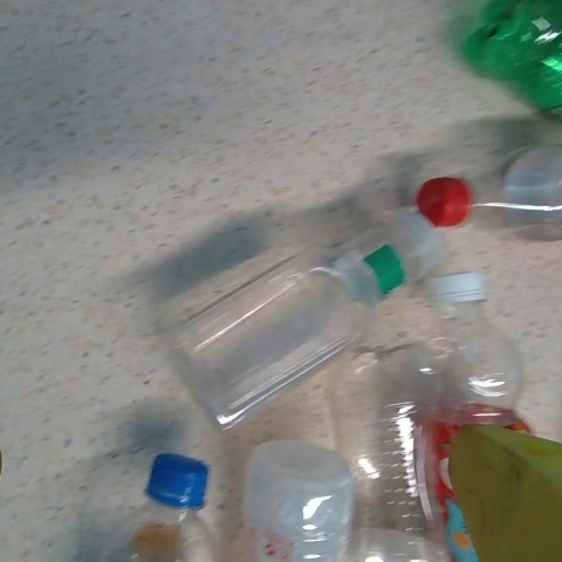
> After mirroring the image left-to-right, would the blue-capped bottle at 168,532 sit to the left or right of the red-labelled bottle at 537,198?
Right
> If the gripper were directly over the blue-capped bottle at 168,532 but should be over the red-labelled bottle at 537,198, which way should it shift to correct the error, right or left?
Right
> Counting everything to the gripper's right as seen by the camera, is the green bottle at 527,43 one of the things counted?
Yes
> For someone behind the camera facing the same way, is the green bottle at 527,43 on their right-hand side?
Yes
